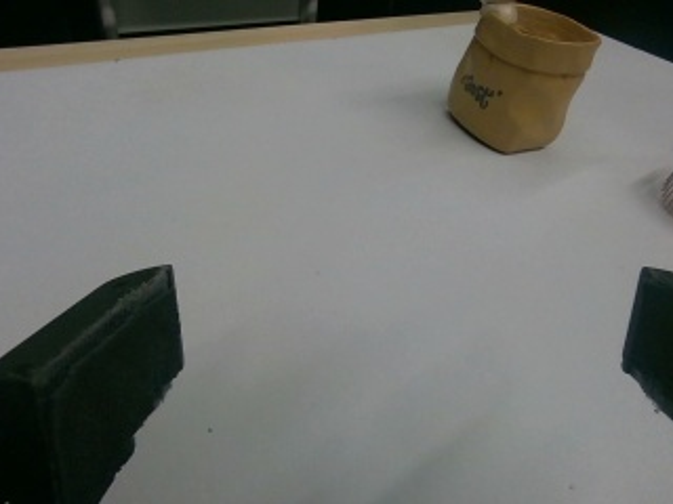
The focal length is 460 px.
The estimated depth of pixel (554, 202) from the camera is 277 mm.
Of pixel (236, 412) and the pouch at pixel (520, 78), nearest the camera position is pixel (236, 412).
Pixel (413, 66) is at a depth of 409 mm.
